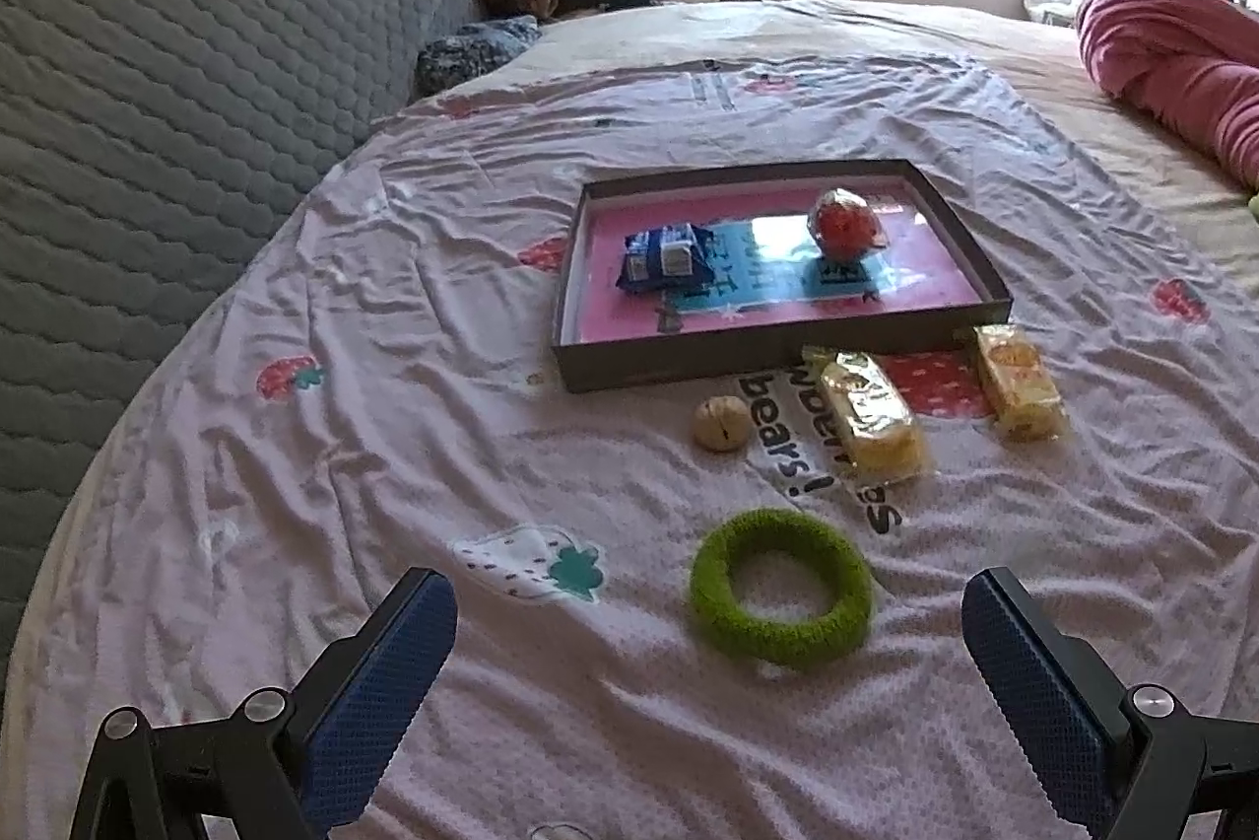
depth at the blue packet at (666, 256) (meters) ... 0.433
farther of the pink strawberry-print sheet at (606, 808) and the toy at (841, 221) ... toy
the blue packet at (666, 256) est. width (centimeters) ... 6.1
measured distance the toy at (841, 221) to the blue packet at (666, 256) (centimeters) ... 12.9
